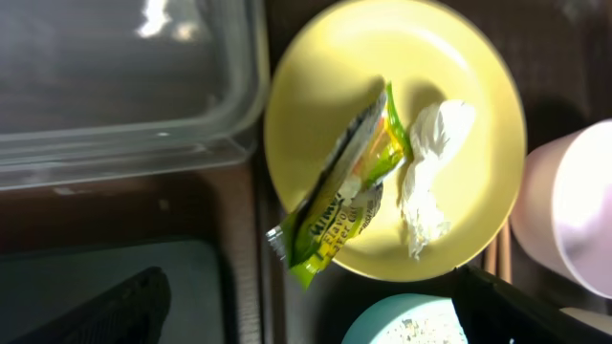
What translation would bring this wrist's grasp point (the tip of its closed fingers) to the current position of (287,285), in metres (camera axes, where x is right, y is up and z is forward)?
(-0.013, -0.038, 0.103)

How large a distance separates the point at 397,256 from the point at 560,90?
0.205 meters

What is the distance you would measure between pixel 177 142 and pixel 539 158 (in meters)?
0.245

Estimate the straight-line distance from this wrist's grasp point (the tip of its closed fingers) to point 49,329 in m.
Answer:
0.061

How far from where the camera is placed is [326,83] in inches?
8.13

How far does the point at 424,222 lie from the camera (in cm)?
21.7

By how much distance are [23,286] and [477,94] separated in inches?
12.11

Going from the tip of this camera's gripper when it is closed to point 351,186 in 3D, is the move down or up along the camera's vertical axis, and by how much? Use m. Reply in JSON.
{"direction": "up", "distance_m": 0.025}

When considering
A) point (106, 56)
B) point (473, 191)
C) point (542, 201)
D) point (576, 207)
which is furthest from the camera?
point (576, 207)

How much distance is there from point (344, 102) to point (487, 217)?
130 millimetres

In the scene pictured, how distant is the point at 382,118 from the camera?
189 mm

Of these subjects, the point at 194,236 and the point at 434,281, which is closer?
the point at 194,236

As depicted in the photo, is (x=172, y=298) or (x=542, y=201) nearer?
(x=172, y=298)

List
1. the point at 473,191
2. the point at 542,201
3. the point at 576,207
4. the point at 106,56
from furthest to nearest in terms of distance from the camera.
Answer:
the point at 576,207
the point at 473,191
the point at 542,201
the point at 106,56

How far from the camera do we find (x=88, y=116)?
175 mm

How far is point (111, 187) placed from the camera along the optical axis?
17.8 cm

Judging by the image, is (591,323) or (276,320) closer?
(276,320)

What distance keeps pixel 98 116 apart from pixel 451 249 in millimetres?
239

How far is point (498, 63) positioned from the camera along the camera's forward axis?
216 millimetres

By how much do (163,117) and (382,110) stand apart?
13.1 cm

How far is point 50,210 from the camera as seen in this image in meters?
0.170

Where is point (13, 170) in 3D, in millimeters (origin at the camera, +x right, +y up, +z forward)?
(-158, 1, 164)

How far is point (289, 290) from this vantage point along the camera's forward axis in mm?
198

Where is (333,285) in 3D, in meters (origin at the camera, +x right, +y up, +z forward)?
(0.016, -0.075, 0.205)

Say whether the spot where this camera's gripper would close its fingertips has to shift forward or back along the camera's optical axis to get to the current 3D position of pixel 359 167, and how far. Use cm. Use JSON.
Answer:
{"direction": "forward", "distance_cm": 8.7}

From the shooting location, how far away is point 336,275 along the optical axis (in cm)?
20.6

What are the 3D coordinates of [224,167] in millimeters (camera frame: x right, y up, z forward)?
(-52, 3, 193)
